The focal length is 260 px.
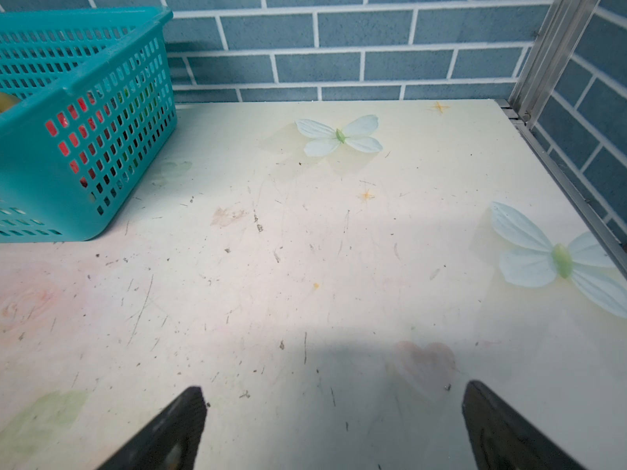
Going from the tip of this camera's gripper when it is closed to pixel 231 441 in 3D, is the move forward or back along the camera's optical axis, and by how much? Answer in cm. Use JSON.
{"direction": "forward", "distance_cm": 4.7}

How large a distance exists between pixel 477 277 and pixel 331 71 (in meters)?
0.33

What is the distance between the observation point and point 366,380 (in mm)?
152

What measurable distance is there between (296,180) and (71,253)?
0.20 m

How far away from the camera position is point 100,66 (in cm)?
20.3

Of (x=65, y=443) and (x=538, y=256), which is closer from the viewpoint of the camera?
(x=65, y=443)

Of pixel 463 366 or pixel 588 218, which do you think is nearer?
pixel 463 366

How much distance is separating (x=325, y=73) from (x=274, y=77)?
7.6 centimetres

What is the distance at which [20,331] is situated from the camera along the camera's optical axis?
19.3cm

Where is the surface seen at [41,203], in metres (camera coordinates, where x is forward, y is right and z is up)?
(0.198, -0.187, 0.020)

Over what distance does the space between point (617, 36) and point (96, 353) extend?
538 millimetres

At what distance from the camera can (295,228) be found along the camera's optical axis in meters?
0.23

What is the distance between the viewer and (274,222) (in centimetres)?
23.9

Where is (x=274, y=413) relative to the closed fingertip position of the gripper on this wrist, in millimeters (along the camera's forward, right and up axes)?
(53, -27, -39)

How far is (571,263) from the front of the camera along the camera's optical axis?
0.624 ft

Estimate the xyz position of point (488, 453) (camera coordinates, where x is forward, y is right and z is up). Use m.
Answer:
(0.075, 0.053, -0.062)

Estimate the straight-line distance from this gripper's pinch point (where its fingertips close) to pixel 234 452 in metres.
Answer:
0.08

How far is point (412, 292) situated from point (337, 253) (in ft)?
0.21

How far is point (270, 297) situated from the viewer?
0.630 ft

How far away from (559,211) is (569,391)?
15.3 cm

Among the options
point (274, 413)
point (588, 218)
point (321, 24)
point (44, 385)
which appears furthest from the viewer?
point (321, 24)

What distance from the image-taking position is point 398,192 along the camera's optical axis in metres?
0.25

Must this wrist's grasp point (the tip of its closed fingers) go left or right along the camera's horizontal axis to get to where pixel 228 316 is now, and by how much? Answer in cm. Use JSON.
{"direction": "left", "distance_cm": 6.3}

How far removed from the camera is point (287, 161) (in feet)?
0.97

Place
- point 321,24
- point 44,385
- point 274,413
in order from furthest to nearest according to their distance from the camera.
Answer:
point 321,24 → point 44,385 → point 274,413

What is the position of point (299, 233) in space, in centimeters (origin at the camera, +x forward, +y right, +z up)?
(23.0, -1.1, 0.1)

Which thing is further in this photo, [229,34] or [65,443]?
[229,34]
